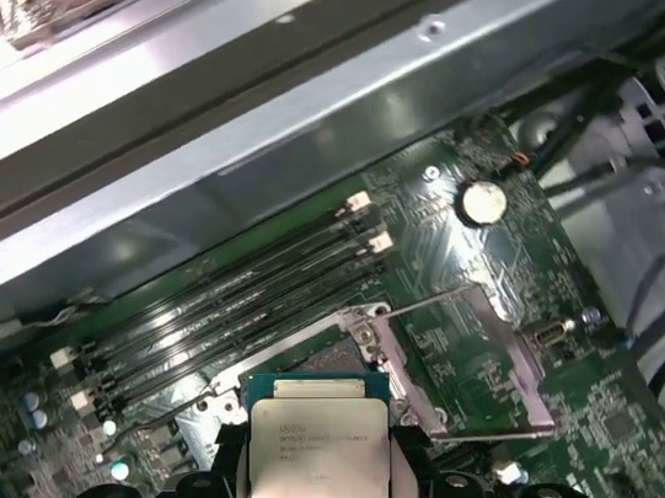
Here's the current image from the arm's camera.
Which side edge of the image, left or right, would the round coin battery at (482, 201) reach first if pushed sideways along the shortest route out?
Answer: right
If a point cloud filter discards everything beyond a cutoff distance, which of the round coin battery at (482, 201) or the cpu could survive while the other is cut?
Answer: the cpu
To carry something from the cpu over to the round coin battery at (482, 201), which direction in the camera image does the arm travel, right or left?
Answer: right
